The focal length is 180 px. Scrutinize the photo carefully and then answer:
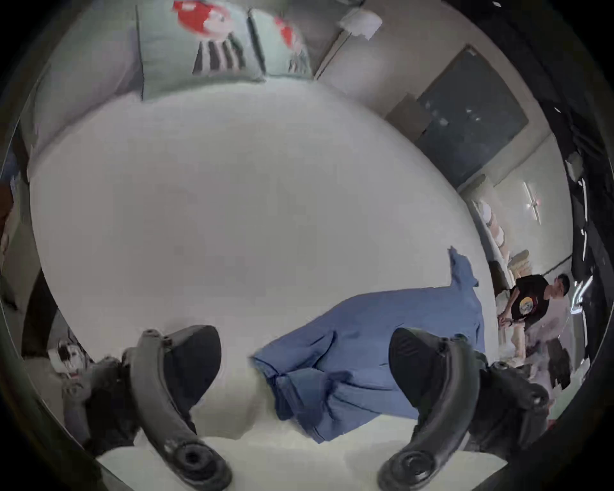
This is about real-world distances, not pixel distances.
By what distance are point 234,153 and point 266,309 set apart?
0.704ft

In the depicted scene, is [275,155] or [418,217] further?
[418,217]

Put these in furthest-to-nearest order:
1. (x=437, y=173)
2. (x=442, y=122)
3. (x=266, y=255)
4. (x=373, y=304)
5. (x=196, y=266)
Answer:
(x=442, y=122), (x=437, y=173), (x=373, y=304), (x=266, y=255), (x=196, y=266)

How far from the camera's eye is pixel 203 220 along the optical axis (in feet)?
0.538

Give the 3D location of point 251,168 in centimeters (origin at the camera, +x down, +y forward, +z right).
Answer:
(-10.4, 22.5, -7.6)

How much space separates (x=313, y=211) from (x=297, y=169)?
8.2 cm

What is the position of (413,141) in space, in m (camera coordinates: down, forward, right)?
(-1.053, 1.440, 1.066)

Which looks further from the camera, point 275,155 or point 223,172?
point 275,155

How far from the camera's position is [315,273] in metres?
0.192

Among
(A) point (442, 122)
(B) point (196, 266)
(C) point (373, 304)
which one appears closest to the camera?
(B) point (196, 266)

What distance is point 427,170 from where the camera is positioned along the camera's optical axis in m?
0.768

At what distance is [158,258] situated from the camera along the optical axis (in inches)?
5.02

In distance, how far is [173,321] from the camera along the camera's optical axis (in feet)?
0.370

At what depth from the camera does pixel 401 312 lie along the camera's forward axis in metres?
0.222

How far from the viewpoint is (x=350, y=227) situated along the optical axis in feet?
0.826

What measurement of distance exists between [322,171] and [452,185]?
3202mm

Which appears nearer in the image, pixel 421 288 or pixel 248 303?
pixel 248 303

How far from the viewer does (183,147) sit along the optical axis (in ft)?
0.630

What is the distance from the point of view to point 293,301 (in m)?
0.168

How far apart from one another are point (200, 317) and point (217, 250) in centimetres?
6.3

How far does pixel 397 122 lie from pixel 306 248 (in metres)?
1.936

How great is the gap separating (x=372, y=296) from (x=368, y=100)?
2757 mm

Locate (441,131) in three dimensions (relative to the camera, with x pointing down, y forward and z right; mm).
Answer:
(-1626, 1788, 1914)
